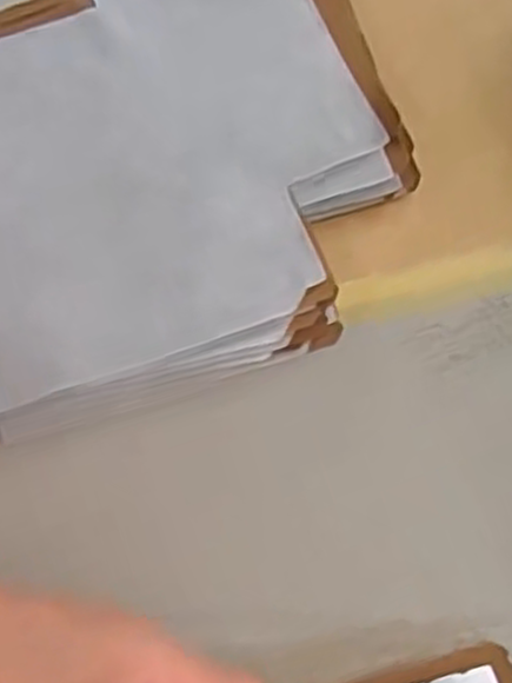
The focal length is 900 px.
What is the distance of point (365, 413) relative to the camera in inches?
13.38

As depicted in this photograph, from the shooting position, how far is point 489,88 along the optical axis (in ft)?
1.307

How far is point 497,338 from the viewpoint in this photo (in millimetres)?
347

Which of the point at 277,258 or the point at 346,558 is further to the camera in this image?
the point at 277,258

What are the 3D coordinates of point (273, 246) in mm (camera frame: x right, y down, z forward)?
(7, -35, 350)

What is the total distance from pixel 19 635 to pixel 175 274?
6.36 inches

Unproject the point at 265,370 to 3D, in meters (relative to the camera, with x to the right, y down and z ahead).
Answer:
(0.004, 0.012, 0.341)

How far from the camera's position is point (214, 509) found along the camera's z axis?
12.64 inches

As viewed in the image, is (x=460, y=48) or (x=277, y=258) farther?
(x=460, y=48)

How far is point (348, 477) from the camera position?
0.330m

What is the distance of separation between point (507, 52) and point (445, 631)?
25.3 cm

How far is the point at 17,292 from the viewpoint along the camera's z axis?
13.55 inches

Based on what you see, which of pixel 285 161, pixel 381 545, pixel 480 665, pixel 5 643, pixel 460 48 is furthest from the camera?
pixel 460 48

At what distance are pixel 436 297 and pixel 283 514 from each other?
0.348ft

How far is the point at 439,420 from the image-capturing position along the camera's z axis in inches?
13.28

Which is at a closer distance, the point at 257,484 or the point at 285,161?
the point at 257,484

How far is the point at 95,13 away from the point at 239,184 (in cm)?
10.6

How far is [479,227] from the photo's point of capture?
1.216 ft

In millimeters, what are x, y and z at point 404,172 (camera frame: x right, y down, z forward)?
(59, -66, 366)

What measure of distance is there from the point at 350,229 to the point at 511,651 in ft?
0.574

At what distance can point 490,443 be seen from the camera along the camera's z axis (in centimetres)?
33.2

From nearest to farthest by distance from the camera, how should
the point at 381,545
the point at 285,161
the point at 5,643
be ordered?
1. the point at 5,643
2. the point at 381,545
3. the point at 285,161

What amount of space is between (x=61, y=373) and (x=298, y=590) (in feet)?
0.377
